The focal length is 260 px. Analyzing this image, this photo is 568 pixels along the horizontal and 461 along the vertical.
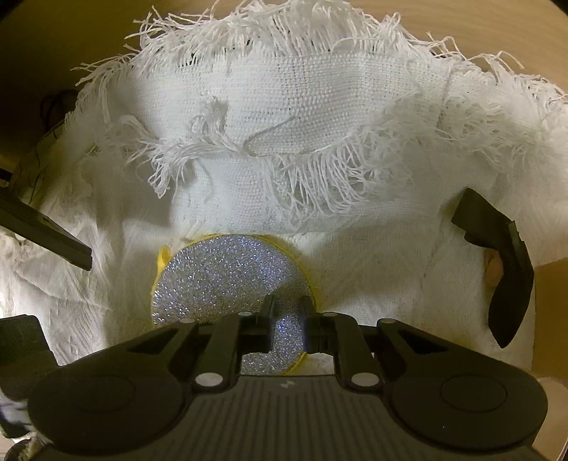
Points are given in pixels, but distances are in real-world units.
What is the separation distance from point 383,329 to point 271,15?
0.397 feet

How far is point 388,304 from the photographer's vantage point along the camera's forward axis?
15.8cm

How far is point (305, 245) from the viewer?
0.170 meters

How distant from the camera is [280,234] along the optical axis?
6.65 inches

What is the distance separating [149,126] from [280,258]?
0.354 ft

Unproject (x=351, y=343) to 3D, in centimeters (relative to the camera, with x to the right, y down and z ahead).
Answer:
(1.9, 3.0, 7.4)

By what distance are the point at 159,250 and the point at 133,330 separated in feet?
0.264

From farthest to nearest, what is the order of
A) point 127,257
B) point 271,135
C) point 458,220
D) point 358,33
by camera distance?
point 127,257, point 458,220, point 271,135, point 358,33

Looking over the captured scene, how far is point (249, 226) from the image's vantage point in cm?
15.7

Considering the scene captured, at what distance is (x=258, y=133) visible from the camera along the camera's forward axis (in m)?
0.116

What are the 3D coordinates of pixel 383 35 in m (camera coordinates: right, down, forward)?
(0.040, -0.087, 0.080)

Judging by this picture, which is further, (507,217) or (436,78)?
(507,217)

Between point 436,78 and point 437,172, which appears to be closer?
point 436,78

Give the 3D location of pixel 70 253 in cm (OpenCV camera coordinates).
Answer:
(-13.3, 0.7, 12.0)

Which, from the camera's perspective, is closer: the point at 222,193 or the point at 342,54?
the point at 342,54

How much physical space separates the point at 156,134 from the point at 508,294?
0.234 meters

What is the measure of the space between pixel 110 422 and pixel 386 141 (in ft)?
0.462

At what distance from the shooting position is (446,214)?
0.486 feet

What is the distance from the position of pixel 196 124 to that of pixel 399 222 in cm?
13.1

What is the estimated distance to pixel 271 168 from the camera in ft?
0.417

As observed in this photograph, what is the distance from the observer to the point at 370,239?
16.3 centimetres

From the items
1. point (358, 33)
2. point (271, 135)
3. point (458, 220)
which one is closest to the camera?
point (358, 33)

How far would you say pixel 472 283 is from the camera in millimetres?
142
